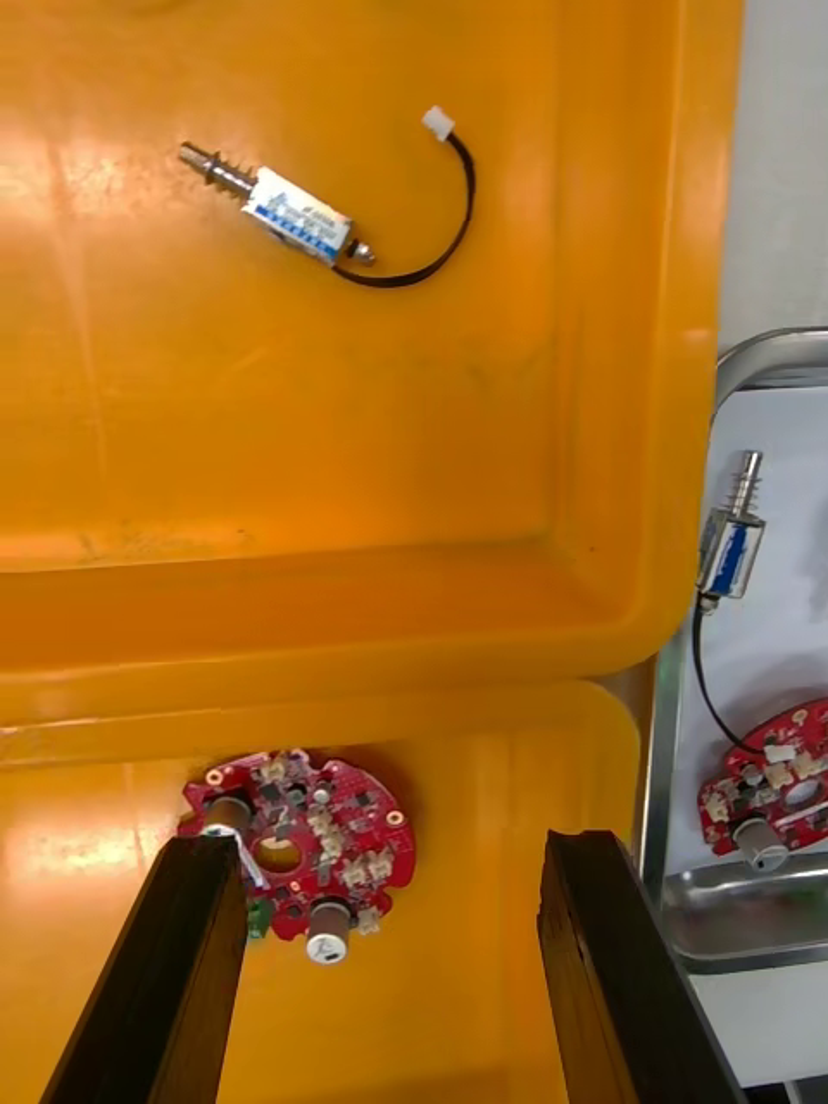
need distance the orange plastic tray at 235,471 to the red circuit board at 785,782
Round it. Approximately 25 cm
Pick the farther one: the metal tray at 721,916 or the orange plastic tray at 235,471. The metal tray
